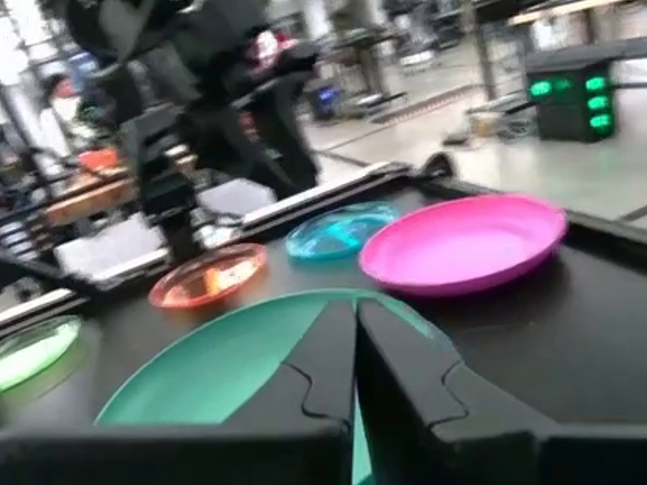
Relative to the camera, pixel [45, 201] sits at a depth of 1885 mm.
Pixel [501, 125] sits 3728 mm from the camera.
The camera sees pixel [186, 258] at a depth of 724 mm.
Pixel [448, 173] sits 747 mm from the camera.
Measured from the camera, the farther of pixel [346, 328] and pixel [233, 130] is pixel [233, 130].
